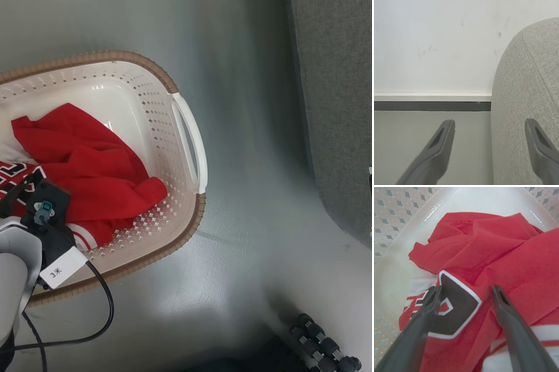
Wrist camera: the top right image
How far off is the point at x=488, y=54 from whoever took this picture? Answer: 47.1 cm, roughly.
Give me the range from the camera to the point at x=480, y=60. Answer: About 48.3 cm from the camera.
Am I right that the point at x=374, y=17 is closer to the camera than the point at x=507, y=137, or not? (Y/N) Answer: N.
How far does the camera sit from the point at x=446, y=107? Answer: Roughly 57.8 cm from the viewpoint.
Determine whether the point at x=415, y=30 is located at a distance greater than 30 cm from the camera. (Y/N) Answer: Y.
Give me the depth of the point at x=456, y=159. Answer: The point at x=456, y=159 sits about 45.1 cm away.
